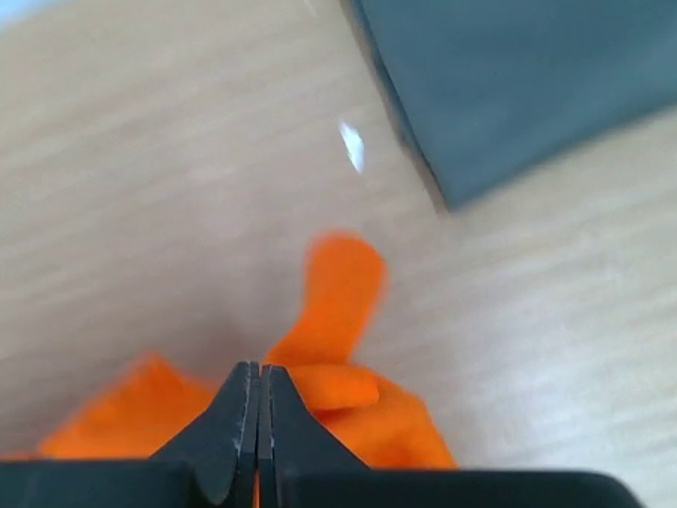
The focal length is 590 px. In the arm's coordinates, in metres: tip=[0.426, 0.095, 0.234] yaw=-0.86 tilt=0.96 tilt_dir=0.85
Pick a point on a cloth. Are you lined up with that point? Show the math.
Cloth: at (518, 53)
Spot straight below the gripper: (336, 361)
Gap right in the picture: about 0.109 m
Gap up in the picture: about 0.177 m
Picture right, in the arm's axes = (cos(yaw), sin(yaw)) = (cos(-0.86), sin(-0.86)) = (0.652, -0.758)
Picture up, in the arm's axes = (-sin(yaw), cos(yaw)) = (0.758, 0.652)
Move = gap right * picture right + gap up * picture up = 0.109 * (0.652, -0.758) + 0.177 * (0.758, 0.652) = (0.205, 0.033) m
Target = tip + move = (0.426, 0.095) + (0.205, 0.033) = (0.631, 0.128) m
Length of the move = sqrt(0.205^2 + 0.033^2) = 0.208 m
Lined up (within 0.02 m)? 0.208 >= 0.02, so no
